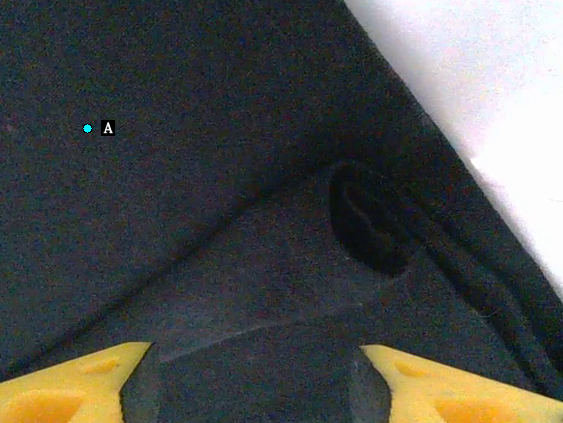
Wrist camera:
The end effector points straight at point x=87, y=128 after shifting 50 millimetres left and 29 millimetres up.
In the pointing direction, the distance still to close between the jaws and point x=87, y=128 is 62 millimetres.
